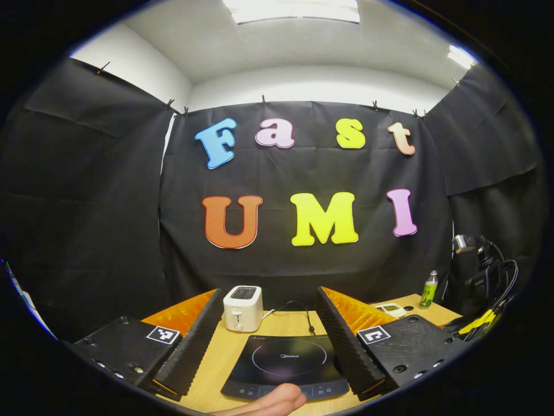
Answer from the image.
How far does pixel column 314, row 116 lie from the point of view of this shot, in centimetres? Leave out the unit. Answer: 103.6
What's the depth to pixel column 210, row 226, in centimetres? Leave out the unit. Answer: 87.1
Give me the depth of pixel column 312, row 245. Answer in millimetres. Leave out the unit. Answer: 873
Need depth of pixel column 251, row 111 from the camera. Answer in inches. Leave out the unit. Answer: 41.3
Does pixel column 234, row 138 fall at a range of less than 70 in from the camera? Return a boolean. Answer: True
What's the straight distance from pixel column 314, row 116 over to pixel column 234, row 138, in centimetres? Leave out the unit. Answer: 53.4
